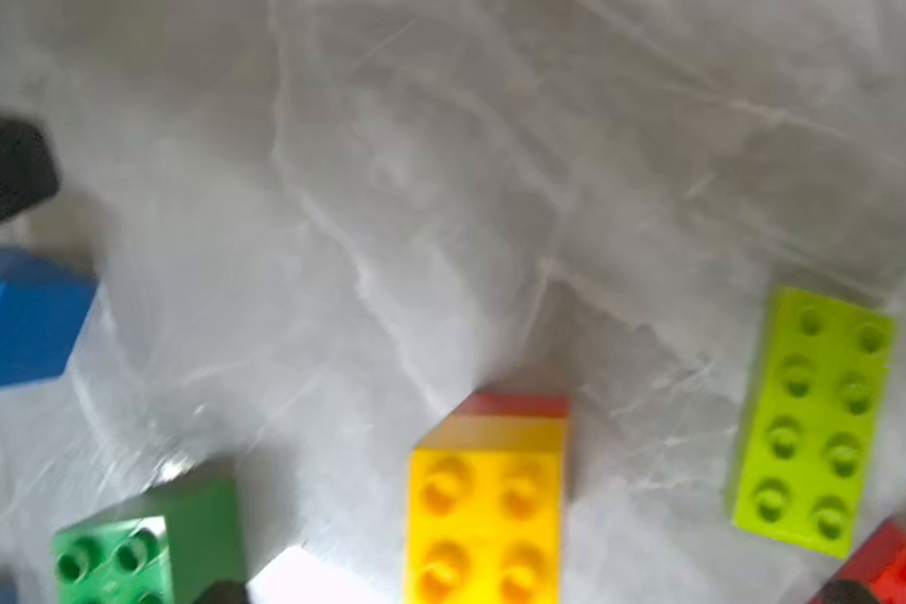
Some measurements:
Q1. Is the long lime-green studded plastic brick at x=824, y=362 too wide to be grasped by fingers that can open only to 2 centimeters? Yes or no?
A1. yes

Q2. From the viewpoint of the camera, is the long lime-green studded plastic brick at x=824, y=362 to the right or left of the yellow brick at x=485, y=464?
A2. right

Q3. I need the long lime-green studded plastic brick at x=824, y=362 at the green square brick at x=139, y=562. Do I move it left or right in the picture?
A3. left

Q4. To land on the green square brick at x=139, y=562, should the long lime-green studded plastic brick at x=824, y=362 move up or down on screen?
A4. down

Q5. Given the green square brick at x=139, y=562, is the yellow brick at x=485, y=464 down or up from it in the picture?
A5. up

